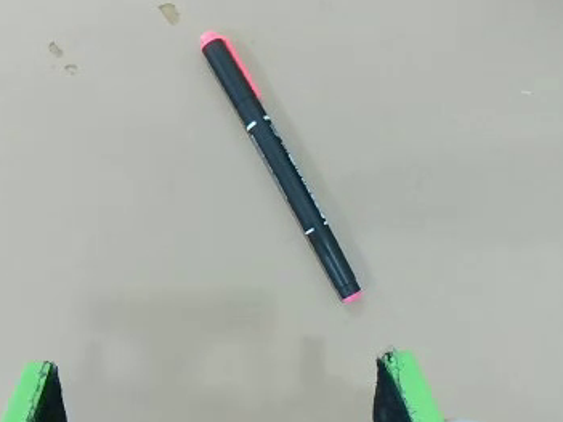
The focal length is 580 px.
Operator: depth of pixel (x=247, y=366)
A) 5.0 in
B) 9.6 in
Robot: B) 9.6 in
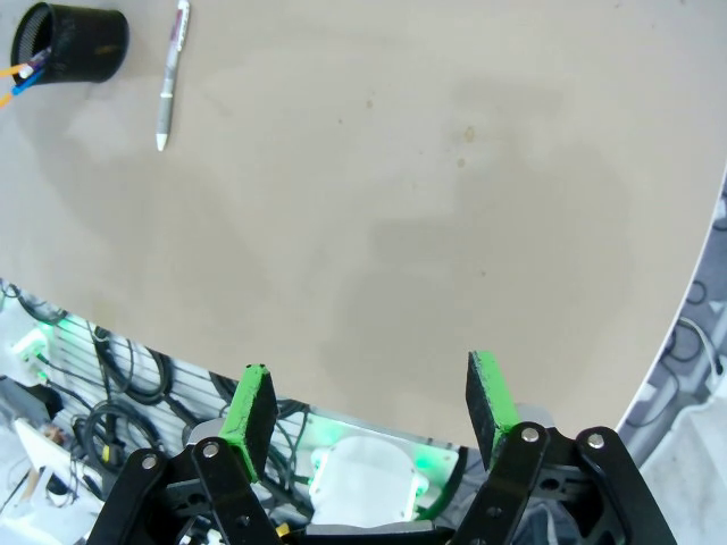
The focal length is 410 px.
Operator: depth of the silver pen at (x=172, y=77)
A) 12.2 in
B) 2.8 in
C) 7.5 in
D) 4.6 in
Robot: A) 12.2 in
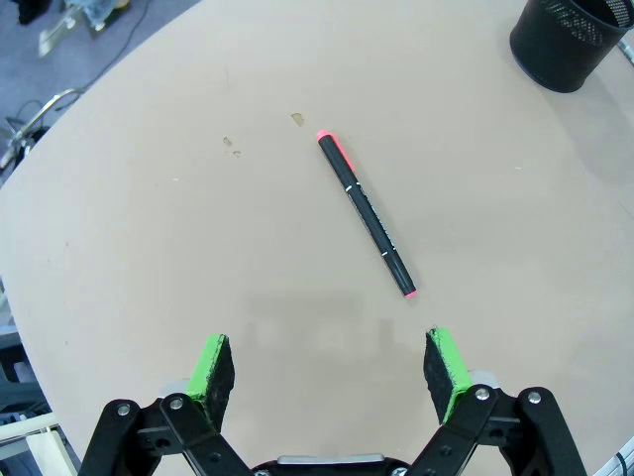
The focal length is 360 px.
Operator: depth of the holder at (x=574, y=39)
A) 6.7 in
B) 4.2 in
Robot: A) 6.7 in
